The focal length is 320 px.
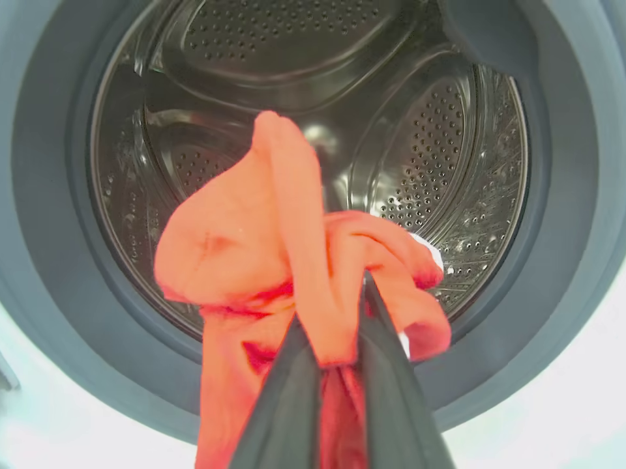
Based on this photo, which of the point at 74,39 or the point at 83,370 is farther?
the point at 83,370

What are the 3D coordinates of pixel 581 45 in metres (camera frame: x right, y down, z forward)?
(0.094, -0.067, 0.099)

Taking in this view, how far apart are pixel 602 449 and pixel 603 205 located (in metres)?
0.179

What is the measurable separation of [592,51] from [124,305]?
0.945 feet

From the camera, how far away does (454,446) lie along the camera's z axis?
213mm

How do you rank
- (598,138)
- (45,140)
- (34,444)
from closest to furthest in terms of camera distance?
(598,138), (45,140), (34,444)

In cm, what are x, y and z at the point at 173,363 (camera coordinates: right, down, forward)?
(-10.2, 9.5, 24.3)

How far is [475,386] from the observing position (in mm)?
193

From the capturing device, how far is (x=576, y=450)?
19.4 cm

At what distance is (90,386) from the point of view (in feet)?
0.628

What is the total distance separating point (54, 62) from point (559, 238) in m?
0.243

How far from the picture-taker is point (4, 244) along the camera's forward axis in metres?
0.156

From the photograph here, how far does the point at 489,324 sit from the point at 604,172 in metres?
0.113

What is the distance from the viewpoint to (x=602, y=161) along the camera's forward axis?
0.384 ft

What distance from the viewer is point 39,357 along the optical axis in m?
0.177

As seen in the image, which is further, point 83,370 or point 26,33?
point 83,370

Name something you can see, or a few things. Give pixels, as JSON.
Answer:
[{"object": "drum", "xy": [289, 59]}, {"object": "red garment", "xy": [262, 260]}]

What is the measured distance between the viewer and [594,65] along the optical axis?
0.101 metres
